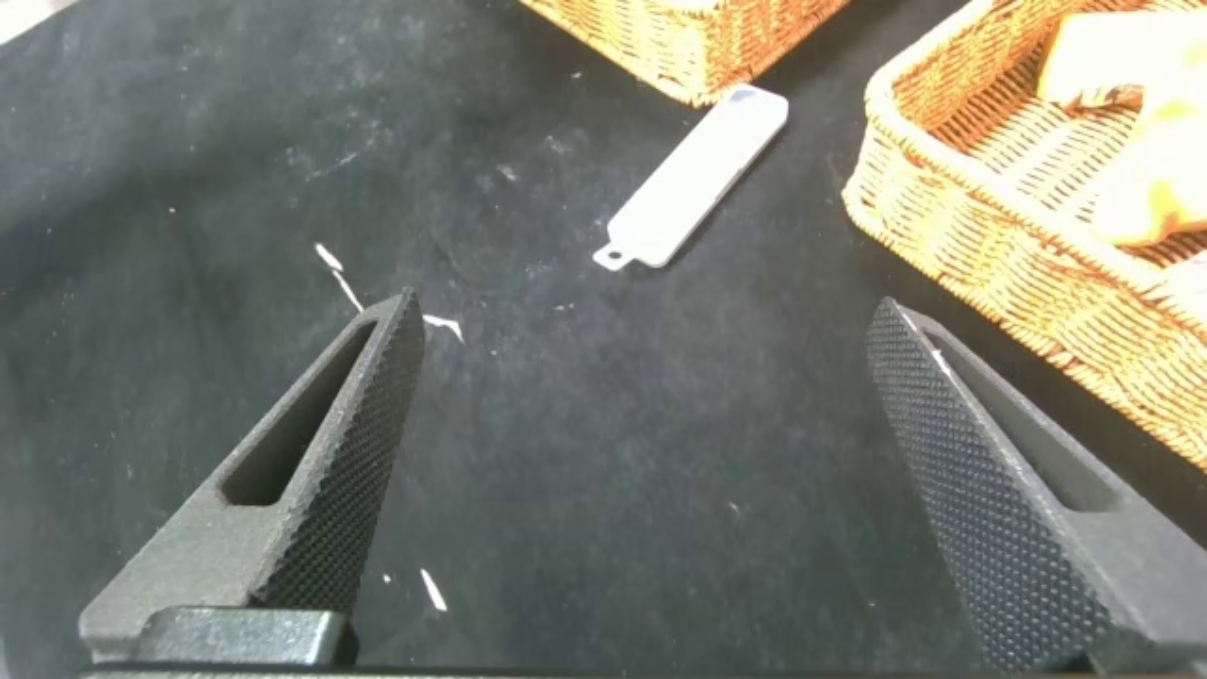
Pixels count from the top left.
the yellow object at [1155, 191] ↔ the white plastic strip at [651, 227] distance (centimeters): 21.5
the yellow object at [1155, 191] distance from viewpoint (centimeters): 24.8
